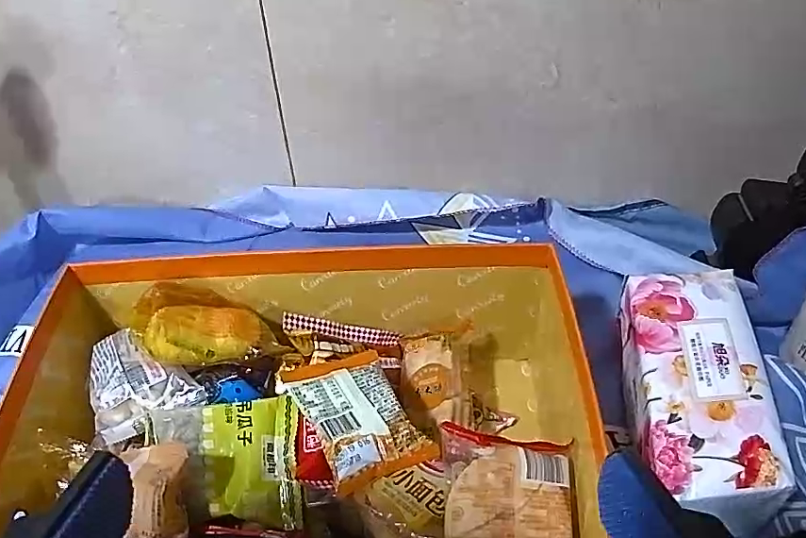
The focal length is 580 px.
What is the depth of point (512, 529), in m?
0.26
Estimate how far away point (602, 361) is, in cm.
42.3
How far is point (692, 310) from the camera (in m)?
0.34
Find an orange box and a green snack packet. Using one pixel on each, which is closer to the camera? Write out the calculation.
Orange box: pixel (388, 296), depth ~ 39.1 cm
Green snack packet: pixel (247, 437), depth ~ 33.1 cm
Comparison: 33.1 < 39.1
Answer: green snack packet
